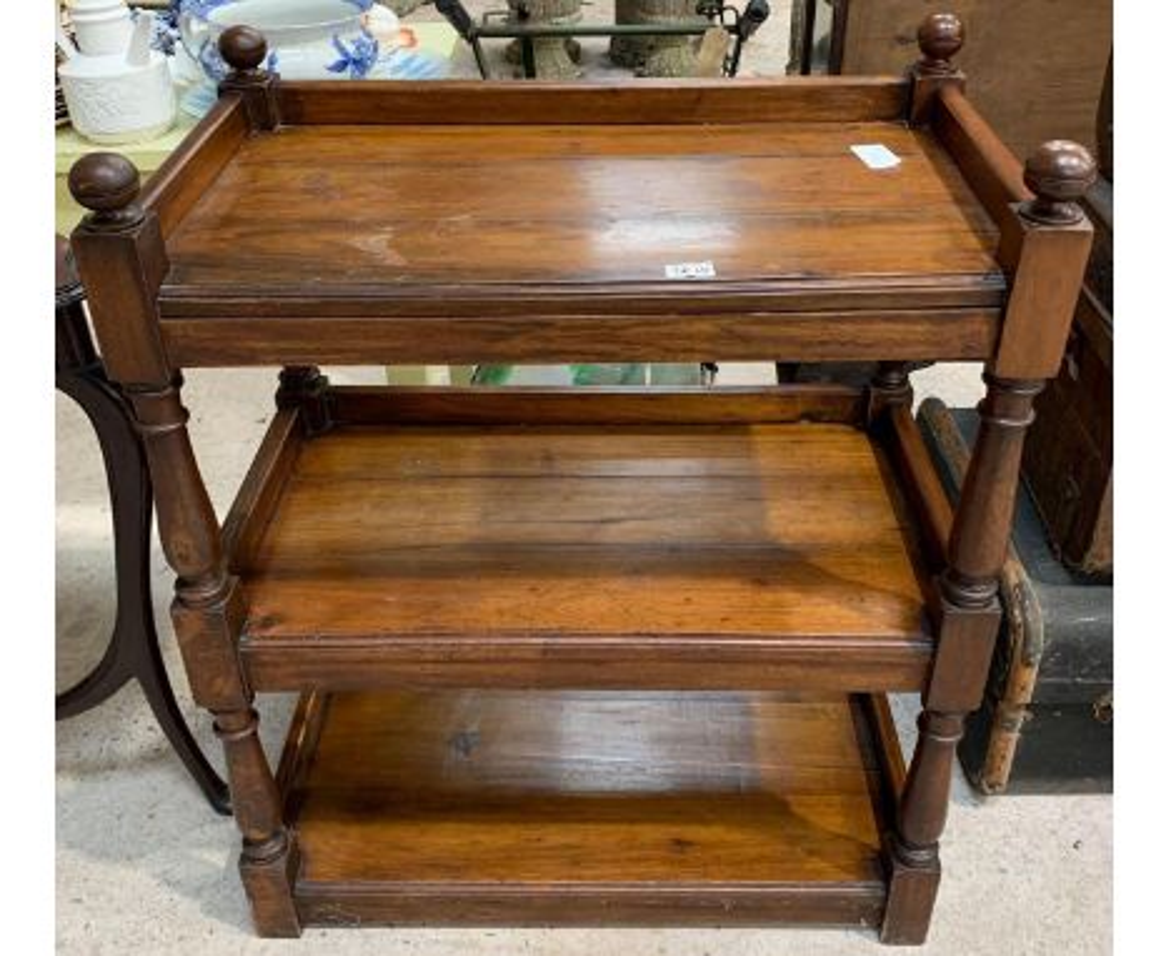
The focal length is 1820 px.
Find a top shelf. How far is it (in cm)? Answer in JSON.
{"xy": [579, 221], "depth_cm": 188.4}
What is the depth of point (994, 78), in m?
3.018
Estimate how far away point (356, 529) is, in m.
2.136
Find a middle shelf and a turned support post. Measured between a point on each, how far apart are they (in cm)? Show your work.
Middle shelf: pixel (576, 556), depth ≈ 208.7 cm
Turned support post: pixel (183, 514), depth ≈ 187.8 cm
Difference in the image plane ≈ 40.9 cm
Depth difference = 208.7 - 187.8 = 20.9 cm
Distance = √(difference in the image plane² + depth difference²) = √(40.9² + 20.9²) = 45.9 cm
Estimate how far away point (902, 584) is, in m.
2.032
